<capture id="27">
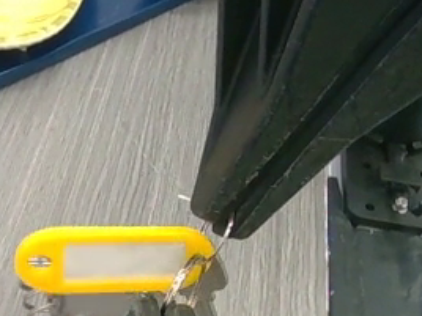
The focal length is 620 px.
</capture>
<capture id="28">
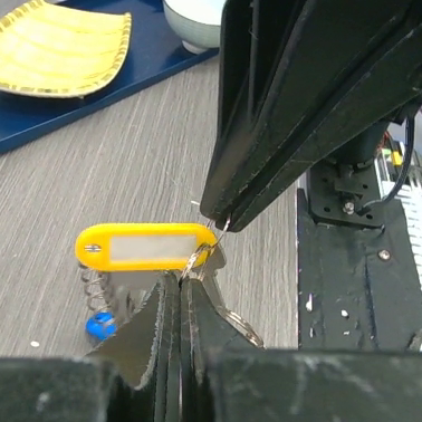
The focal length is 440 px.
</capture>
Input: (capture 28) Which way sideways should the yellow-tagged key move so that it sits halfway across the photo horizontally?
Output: Right
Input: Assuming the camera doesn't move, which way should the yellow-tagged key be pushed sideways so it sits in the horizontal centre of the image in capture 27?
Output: Right
